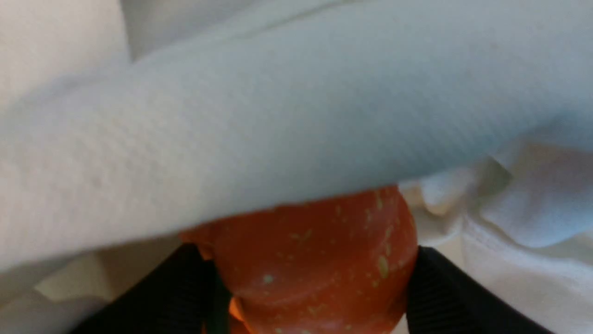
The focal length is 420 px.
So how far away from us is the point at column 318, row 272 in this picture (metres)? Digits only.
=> 0.092
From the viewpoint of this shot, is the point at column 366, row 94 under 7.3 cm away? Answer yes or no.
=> no
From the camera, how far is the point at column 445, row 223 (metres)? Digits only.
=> 0.170
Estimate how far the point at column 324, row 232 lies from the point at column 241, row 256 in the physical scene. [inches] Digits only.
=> 0.8
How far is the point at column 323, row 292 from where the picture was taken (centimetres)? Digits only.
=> 9.4
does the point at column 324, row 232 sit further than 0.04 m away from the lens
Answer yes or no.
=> yes
